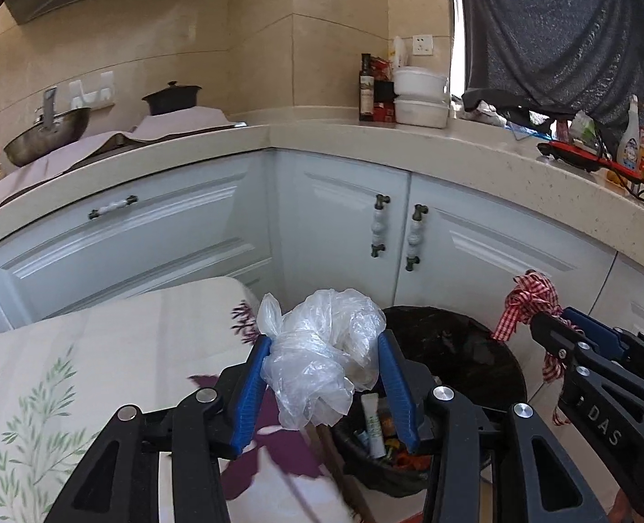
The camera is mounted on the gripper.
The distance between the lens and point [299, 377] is 0.096 m.
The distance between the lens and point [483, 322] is 0.394 m.
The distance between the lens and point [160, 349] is 0.244 m.
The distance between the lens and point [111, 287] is 0.515 m.
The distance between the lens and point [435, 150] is 0.341 m.
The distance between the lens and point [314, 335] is 0.113 m.
